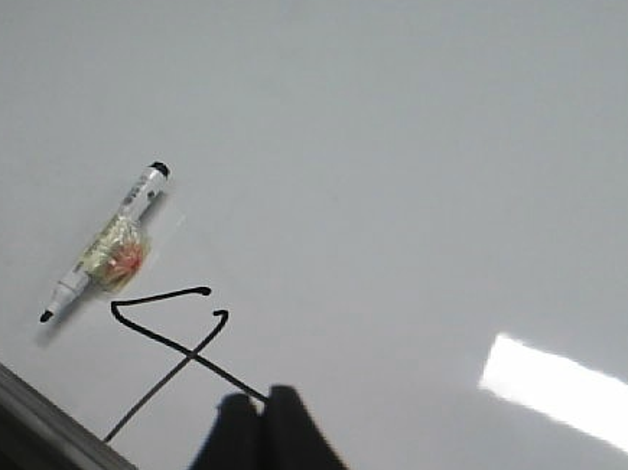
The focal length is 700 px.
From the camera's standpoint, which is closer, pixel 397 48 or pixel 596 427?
pixel 596 427

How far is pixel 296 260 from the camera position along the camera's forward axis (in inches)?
17.10

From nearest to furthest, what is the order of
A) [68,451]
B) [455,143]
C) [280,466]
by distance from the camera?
1. [280,466]
2. [68,451]
3. [455,143]

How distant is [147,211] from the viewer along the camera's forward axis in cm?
48.2

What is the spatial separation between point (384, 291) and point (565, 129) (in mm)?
157

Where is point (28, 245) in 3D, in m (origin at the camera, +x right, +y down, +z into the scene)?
(-0.200, 0.007, 0.482)

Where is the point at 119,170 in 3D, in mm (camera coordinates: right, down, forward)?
(-142, -47, 509)

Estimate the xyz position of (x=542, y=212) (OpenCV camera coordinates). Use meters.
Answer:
(0.132, -0.013, 0.423)

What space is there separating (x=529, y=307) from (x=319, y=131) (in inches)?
7.38

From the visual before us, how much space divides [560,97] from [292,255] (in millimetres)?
200

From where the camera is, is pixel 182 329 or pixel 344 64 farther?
pixel 344 64

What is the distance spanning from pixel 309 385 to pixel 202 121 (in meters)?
0.229

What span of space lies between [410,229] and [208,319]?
0.134m

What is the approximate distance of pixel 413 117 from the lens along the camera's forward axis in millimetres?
484

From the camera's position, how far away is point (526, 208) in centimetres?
42.7

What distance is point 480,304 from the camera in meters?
0.396

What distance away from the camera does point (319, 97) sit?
511 millimetres

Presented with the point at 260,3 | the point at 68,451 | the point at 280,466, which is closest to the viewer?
the point at 280,466

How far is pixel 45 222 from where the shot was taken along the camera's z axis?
1.615 feet

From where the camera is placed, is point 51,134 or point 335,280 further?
point 51,134

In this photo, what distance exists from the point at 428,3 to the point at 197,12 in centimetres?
19.0

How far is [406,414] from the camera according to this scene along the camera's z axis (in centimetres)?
36.7

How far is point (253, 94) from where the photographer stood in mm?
527
